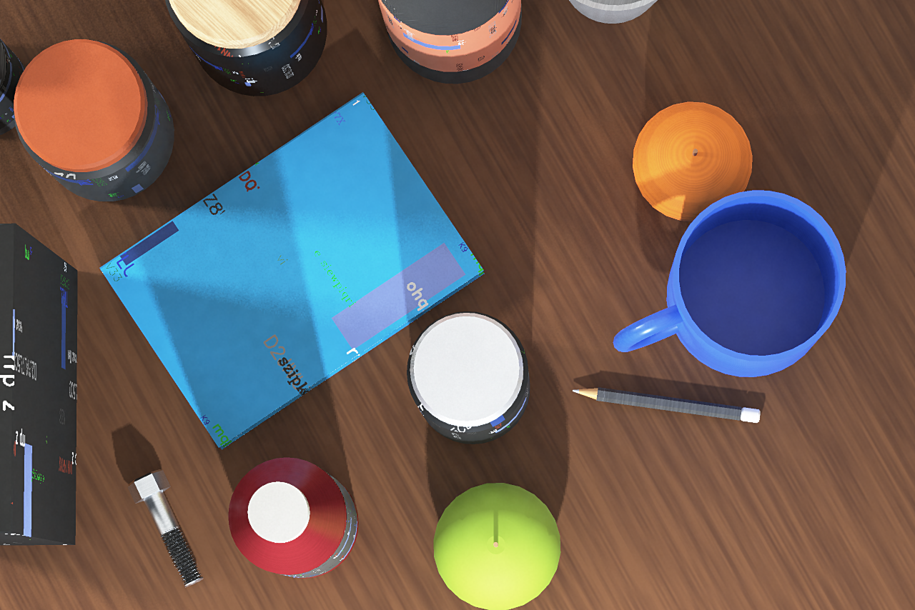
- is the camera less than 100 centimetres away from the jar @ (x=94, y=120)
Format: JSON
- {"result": false}
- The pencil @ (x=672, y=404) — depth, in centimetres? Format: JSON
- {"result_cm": 182}
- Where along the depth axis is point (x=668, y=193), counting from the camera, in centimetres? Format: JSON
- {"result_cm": 179}
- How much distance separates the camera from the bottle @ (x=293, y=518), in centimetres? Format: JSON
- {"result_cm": 165}
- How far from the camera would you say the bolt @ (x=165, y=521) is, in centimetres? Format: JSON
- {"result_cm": 181}
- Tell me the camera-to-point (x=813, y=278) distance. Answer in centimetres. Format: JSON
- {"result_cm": 183}
